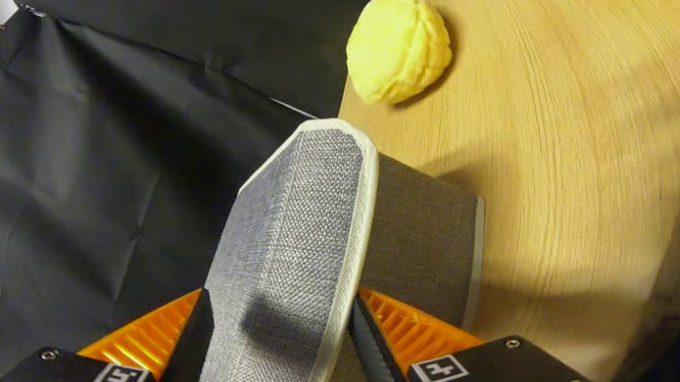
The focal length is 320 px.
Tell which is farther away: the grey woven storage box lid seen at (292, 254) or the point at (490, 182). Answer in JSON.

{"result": "point at (490, 182)"}

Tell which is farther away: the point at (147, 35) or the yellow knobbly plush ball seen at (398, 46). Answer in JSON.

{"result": "point at (147, 35)"}

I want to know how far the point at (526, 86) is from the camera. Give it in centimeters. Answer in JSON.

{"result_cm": 25.4}

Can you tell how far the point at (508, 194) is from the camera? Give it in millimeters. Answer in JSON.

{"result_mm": 259}

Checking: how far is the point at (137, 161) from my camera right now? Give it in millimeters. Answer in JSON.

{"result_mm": 758}

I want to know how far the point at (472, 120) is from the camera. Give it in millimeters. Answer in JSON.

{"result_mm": 318}

